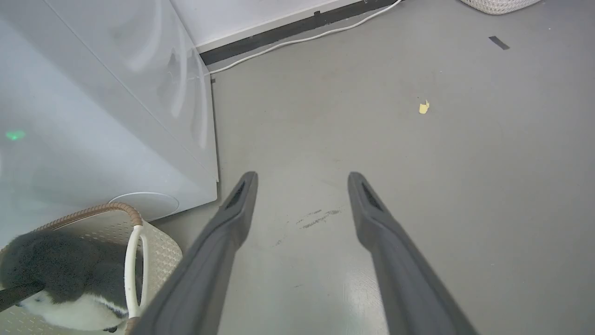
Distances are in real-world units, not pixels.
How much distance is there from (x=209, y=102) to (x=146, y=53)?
0.277 m

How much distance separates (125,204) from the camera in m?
0.342

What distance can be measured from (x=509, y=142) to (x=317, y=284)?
0.477 metres

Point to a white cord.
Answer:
(302, 40)

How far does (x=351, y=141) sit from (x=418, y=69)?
0.293 metres

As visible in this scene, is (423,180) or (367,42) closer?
(423,180)

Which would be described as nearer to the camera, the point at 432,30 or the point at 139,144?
the point at 139,144

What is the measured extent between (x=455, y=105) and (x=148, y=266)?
26.50 inches

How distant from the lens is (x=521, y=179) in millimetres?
407

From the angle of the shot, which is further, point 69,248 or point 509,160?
point 509,160

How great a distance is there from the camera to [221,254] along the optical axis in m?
0.068

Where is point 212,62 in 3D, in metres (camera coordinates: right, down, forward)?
(-0.281, -0.343, 0.761)

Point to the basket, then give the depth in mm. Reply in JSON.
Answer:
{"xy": [157, 251], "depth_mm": 339}

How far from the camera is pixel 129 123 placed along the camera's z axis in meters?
0.267

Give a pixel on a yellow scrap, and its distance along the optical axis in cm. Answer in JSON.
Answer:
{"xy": [424, 107], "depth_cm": 53.3}

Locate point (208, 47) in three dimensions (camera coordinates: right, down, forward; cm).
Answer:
(-27.7, -37.3, 72.0)

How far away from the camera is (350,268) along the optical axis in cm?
38.0

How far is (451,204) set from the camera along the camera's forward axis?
0.408m

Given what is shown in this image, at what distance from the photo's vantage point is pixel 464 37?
0.630 meters

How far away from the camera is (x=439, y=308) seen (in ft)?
0.175
